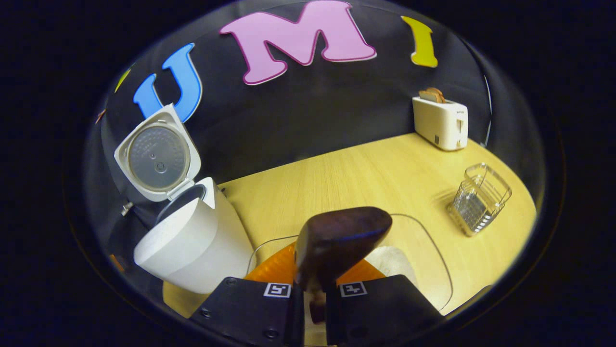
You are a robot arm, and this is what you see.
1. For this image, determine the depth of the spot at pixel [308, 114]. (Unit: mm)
406 mm
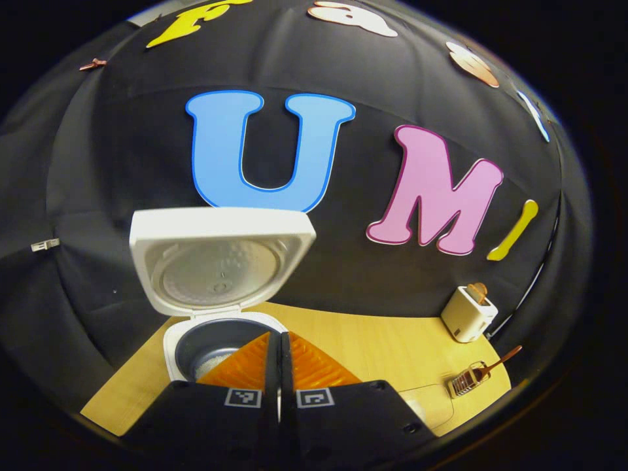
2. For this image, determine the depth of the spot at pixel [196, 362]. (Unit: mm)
285 mm
